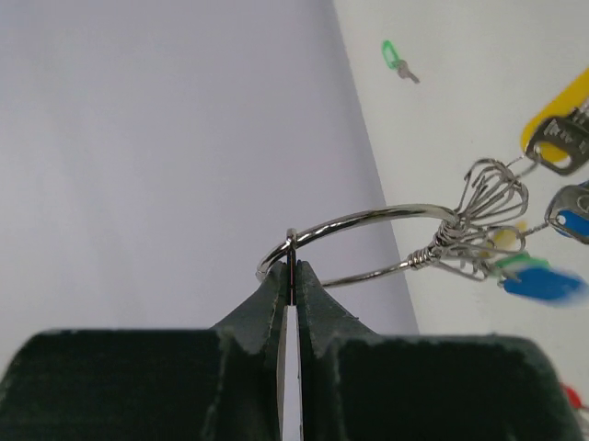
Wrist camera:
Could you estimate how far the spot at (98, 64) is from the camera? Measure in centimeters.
About 64.5 cm.
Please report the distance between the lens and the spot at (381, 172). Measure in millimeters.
I'd estimate 694 mm.
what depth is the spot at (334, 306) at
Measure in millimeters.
Maybe 95 mm.
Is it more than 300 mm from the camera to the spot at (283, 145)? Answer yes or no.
yes
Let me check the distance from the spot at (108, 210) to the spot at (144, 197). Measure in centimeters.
Roughly 7.0 cm.
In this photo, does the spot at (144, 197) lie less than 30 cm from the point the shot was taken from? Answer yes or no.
no
